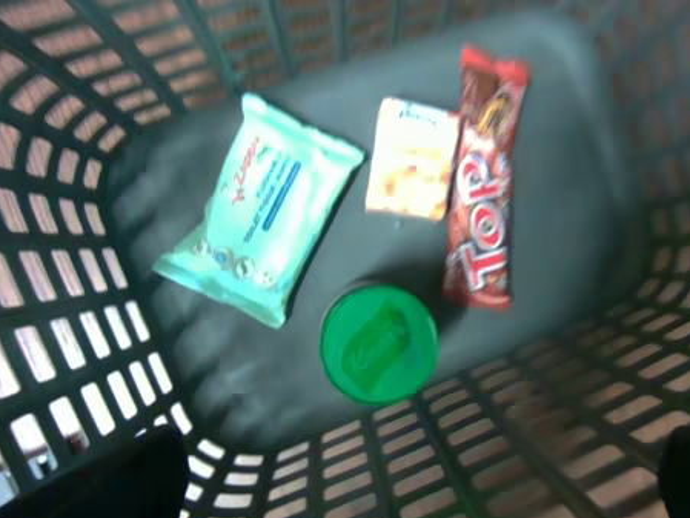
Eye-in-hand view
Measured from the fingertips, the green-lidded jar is 18 centimetres away.
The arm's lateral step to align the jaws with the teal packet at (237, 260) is 12 centimetres left.
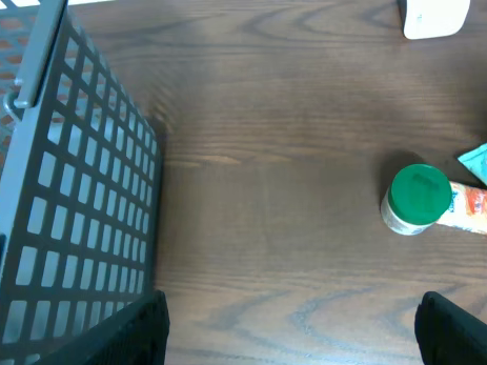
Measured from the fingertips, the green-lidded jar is 31 centimetres away.
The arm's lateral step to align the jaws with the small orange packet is 23 centimetres right.
